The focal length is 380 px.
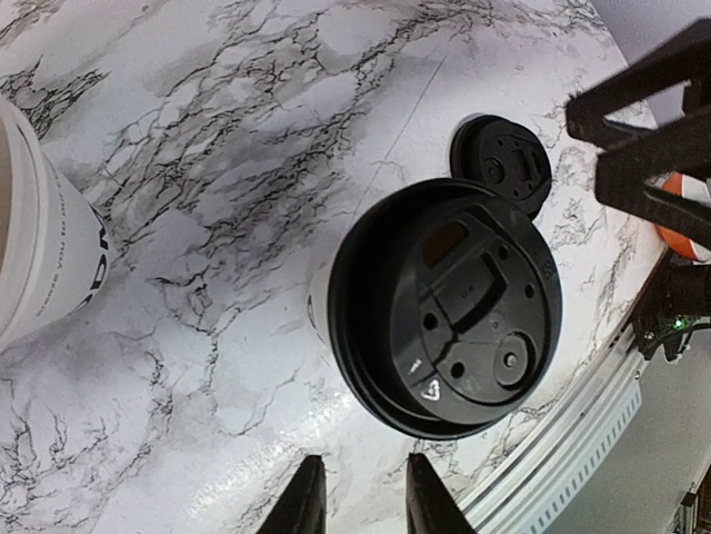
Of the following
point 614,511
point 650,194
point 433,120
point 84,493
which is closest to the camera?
point 650,194

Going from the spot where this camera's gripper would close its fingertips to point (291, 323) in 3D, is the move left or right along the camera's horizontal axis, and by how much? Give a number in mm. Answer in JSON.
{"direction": "left", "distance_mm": 41}

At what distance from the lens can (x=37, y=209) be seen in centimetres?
7.4

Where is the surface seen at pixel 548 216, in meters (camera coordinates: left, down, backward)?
(-0.153, -0.048, -0.282)

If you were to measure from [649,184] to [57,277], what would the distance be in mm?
189

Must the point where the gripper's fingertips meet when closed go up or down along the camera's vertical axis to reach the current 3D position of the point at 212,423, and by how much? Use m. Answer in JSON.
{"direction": "down", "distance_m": 0.031}

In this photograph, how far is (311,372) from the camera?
0.695 feet

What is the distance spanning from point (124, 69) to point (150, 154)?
0.209 feet

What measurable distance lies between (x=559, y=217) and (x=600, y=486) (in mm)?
302

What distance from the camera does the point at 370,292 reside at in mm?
102

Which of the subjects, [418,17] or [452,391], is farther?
[418,17]

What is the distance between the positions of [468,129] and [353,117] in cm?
8.5

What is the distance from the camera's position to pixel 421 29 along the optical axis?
248mm

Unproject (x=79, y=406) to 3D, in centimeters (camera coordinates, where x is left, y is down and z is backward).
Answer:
(16.1, 7.5, -16.3)

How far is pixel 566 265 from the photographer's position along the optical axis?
288 mm

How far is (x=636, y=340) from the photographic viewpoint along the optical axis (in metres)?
0.333

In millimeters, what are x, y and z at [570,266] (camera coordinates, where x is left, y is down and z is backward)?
(-180, -7, -290)

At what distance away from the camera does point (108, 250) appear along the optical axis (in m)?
0.162

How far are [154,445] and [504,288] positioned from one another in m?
0.200

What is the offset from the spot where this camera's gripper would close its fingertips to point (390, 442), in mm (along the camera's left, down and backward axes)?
(-17, 56, -134)

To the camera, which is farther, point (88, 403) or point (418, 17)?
point (418, 17)

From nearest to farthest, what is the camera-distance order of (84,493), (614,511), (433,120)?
1. (84,493)
2. (433,120)
3. (614,511)

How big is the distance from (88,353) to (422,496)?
19.2 cm

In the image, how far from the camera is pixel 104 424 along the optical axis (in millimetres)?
168

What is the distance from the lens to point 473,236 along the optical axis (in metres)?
0.109

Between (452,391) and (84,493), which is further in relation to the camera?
(84,493)

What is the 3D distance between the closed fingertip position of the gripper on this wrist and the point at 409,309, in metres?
0.046
